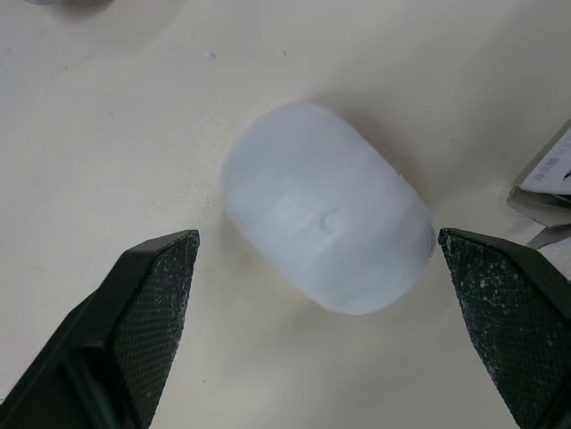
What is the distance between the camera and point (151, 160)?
128mm

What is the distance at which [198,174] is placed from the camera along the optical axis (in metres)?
0.127

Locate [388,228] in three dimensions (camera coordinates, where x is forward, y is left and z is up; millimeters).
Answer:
(91, -26, -4)

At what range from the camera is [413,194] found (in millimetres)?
96

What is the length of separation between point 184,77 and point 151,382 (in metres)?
0.099

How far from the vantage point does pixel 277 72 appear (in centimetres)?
12.1

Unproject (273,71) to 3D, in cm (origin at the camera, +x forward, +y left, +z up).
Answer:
(12.1, 0.5, 5.0)

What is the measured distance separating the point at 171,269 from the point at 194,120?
65mm

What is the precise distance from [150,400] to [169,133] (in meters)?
0.089

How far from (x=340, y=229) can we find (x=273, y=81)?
6.3 cm

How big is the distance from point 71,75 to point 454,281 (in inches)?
5.74

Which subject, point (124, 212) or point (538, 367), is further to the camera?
point (124, 212)

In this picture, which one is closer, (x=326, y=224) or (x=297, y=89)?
(x=326, y=224)

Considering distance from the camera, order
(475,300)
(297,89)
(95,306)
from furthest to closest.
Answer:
(297,89), (475,300), (95,306)

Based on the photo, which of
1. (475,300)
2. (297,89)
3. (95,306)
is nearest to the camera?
(95,306)

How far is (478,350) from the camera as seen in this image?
0.274ft

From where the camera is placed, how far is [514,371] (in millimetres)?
70

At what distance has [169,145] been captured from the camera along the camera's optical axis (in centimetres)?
12.7

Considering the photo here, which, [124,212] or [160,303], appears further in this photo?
[124,212]

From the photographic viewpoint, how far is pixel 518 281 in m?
0.069

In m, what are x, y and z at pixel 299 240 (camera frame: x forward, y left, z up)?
(0.089, -0.003, -0.007)

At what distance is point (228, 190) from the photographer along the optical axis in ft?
0.321
